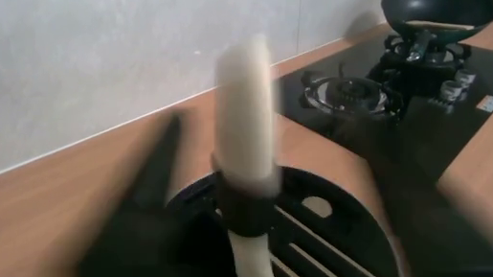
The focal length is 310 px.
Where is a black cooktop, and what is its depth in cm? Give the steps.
Pixel: (436, 121)
Endpoints: (283, 76), (488, 118)
Apparent size = √((488 − 283)² + (118 − 76)²) = 209 px
Actual size ≈ 40.0 cm
Distance from the camera = focal length × actual size / apparent size = 310 × 40.0 / 209 = 59.3 cm
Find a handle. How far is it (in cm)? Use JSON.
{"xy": [424, 36], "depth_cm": 70.3}
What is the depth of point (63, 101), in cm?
55.9
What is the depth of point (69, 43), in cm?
52.2
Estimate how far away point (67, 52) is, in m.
0.526
